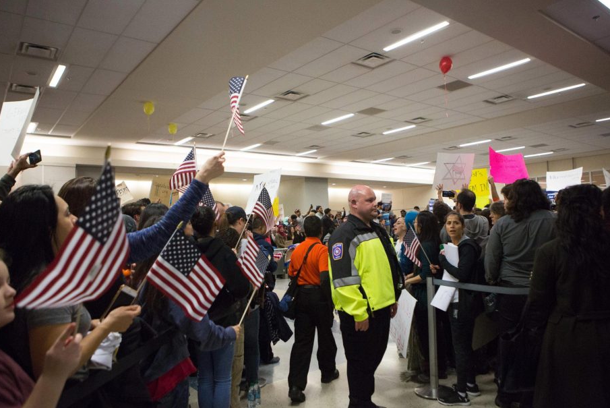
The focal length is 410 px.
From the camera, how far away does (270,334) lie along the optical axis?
413cm

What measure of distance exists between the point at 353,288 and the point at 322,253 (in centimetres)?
86

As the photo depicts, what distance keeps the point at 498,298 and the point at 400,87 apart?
5.67m

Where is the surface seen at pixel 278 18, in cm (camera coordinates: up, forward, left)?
(226, 500, 32)

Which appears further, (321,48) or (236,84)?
(321,48)

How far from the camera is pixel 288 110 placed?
9.35m

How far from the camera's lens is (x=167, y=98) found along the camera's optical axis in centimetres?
796

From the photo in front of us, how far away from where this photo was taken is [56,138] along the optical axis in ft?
37.0

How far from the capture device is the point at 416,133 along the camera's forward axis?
12682mm

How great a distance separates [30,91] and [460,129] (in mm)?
10632

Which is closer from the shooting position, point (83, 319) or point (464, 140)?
point (83, 319)

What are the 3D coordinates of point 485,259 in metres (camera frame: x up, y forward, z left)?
(-0.46, 3.44, -1.50)

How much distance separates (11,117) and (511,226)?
381 centimetres

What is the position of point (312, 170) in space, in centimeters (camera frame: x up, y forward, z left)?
(140, 1705, -31)

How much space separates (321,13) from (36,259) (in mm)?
4487

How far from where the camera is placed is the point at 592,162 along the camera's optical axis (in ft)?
59.0

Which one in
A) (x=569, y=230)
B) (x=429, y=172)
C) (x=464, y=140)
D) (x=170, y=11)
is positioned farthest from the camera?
(x=429, y=172)

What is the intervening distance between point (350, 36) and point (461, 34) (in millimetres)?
1607

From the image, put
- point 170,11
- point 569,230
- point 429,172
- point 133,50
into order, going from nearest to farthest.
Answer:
point 569,230 < point 170,11 < point 133,50 < point 429,172

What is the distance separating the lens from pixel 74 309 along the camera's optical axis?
4.28 ft

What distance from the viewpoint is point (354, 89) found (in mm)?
8057

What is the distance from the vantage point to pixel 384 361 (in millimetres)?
4509

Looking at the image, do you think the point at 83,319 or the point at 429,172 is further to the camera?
the point at 429,172
